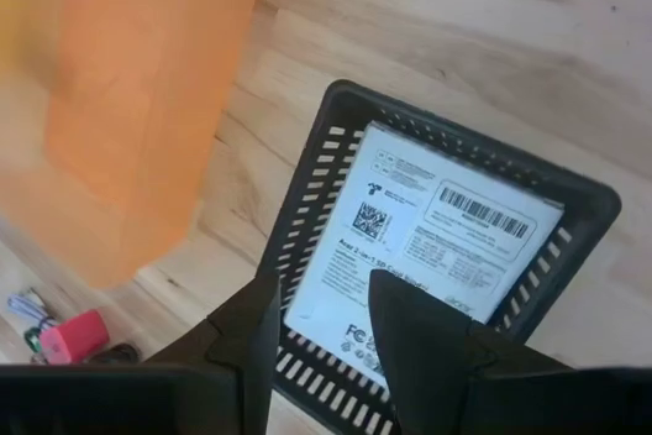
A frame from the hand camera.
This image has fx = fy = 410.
Please report the left/right offset of the white printed card @ [427, 242] from the gripper. Reply in plain English. -> It's 0.052 m to the right.
Estimate how much forward motion is left before the fingertips come level with the white printed card @ [427, 242]. Reply in plain English. -> 0.071 m forward.
